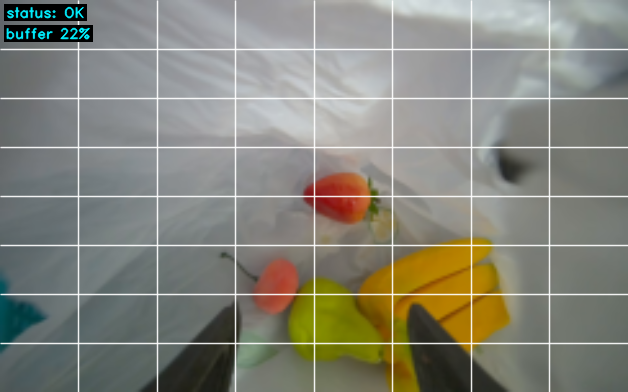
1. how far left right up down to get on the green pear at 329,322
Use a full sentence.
Lining up the fingers on the green pear at 329,322 means moving them 0.011 m to the right and 0.082 m down.
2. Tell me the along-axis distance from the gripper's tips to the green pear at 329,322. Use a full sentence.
Along the gripper's pointing direction, the green pear at 329,322 lies ahead of the fingertips by 0.056 m.
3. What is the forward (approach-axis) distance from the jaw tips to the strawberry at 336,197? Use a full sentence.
For the fingertips to be even with the strawberry at 336,197, the arm must advance 0.150 m.
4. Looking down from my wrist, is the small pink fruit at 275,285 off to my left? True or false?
True.
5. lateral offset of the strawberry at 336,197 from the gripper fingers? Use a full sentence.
The side offset from the fingertips to the strawberry at 336,197 works out to 0.023 m to the right.
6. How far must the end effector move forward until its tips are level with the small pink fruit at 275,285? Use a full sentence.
The axial distance from the jaws to the small pink fruit at 275,285 is 0.082 m.
